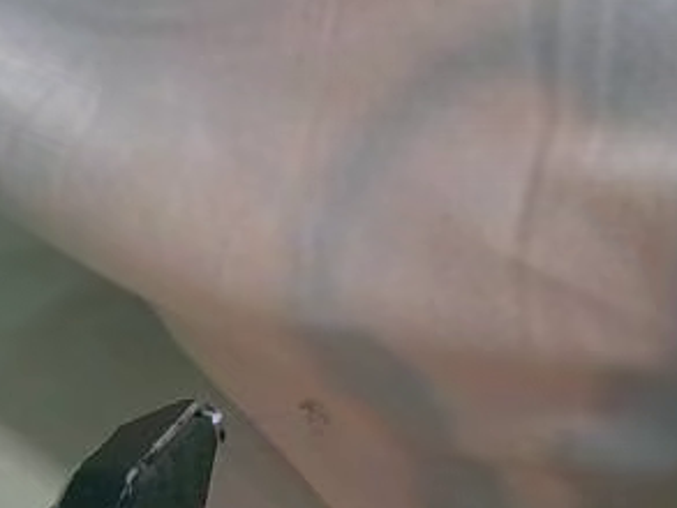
> At what distance from the camera does the fabric located at (618, 178) appear? Give it in centimetres.
10.6 cm
> For this image, is the camera closer to the spot at pixel (123, 17) or not, when compared with the spot at pixel (283, 292)? Reply YES or NO.
NO
> Camera-to-spot at pixel (495, 365) range? Give it in centimetres.
11.8 cm
> Determine the distance from the spot at pixel (495, 365) to the fabric located at (618, 178). Give it in centimetres.
2.9 cm
> Which would the camera see as farther away: the spot at pixel (47, 116) or the spot at pixel (484, 12)?
The spot at pixel (47, 116)
> How far does the spot at pixel (631, 51) lie from the point of view of this shot? Give it in centimetres.
10.6 cm
